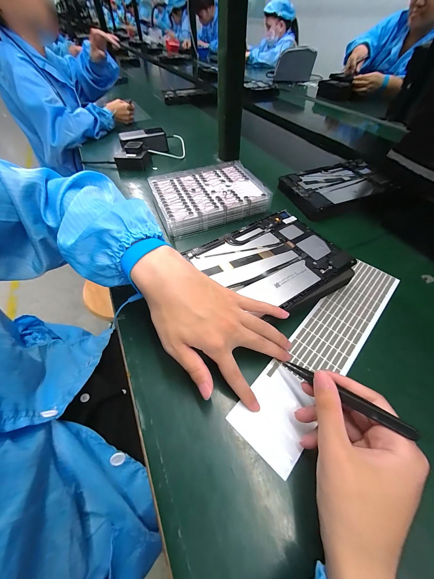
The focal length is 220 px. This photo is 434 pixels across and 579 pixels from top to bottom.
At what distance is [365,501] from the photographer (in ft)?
0.467

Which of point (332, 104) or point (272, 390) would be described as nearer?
point (272, 390)

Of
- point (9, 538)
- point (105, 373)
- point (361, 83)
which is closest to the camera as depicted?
point (9, 538)

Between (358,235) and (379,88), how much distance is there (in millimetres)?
1002

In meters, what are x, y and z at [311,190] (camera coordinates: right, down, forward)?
(0.203, -0.213, 0.476)

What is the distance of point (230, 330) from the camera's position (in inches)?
8.59

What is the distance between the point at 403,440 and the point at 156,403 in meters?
0.216

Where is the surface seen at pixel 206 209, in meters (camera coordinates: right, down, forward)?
(-0.020, -0.149, 0.413)

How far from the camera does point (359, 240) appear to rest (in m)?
0.442

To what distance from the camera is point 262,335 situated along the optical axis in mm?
240

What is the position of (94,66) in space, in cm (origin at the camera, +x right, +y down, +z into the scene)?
(-49.6, -90.0, 89.0)

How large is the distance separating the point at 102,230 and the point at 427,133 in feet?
2.165

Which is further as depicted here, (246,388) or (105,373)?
(105,373)

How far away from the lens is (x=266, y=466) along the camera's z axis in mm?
206

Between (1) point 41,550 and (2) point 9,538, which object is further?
(1) point 41,550

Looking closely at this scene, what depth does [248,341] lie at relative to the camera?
0.233 meters

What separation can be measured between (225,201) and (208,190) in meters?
0.053

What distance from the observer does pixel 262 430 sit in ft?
0.739

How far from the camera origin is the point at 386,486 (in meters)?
0.145

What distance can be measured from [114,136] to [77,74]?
411 mm

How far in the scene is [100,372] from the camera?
1.246ft

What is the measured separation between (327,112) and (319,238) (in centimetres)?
114.5

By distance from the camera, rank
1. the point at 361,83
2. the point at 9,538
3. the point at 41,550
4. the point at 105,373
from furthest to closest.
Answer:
the point at 361,83
the point at 105,373
the point at 41,550
the point at 9,538
